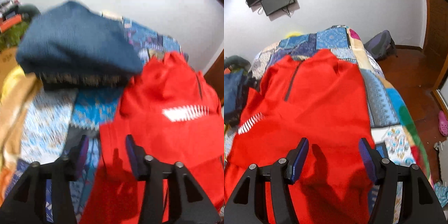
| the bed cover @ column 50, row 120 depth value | 22 centimeters |
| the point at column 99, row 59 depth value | 15 centimeters |
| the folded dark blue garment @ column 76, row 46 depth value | 13 centimeters |
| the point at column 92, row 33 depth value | 17 centimeters |
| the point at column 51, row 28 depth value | 11 centimeters |
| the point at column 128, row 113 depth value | 21 centimeters |
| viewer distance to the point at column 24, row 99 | 20 centimeters |
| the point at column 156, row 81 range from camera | 24 centimeters |
